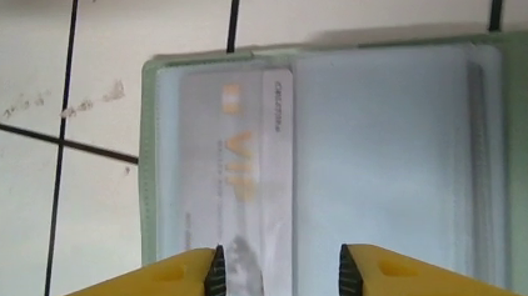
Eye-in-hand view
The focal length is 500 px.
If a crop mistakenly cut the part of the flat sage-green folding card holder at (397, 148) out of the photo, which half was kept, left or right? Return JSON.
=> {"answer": "left"}
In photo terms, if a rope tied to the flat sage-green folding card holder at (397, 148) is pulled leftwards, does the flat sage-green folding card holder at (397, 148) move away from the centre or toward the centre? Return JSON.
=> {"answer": "toward the centre"}
